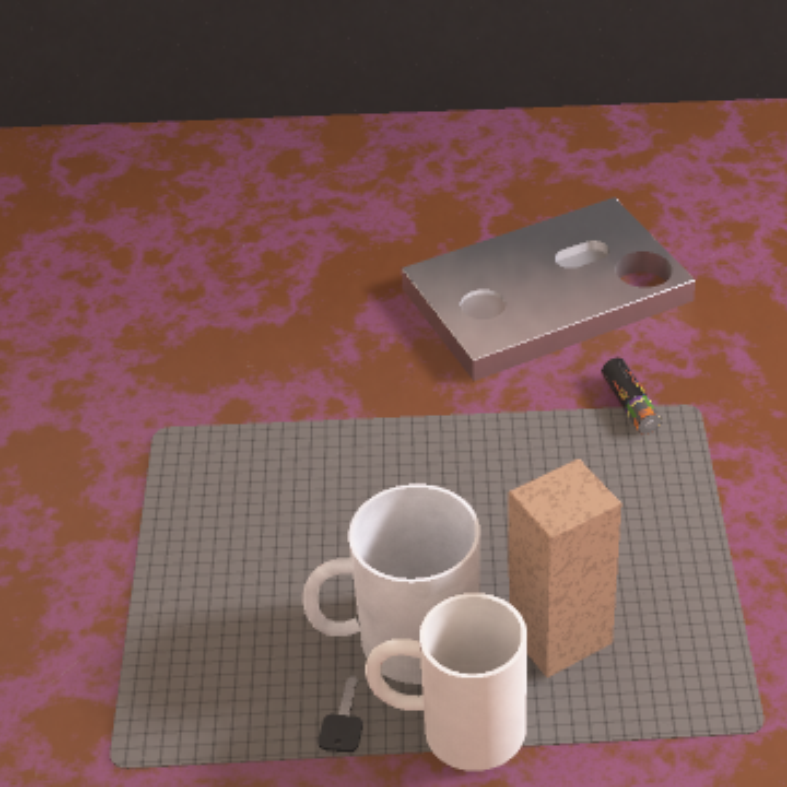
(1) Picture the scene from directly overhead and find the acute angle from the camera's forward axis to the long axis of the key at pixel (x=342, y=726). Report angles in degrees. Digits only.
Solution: 12
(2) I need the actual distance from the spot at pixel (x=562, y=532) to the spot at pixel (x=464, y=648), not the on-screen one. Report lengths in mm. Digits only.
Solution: 115
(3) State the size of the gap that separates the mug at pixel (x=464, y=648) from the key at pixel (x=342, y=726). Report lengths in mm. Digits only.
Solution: 27
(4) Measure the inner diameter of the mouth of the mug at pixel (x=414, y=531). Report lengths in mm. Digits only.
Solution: 80
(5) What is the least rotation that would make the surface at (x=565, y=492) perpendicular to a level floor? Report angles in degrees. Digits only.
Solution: 90
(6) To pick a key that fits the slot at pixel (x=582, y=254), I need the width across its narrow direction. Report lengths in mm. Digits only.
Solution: 26
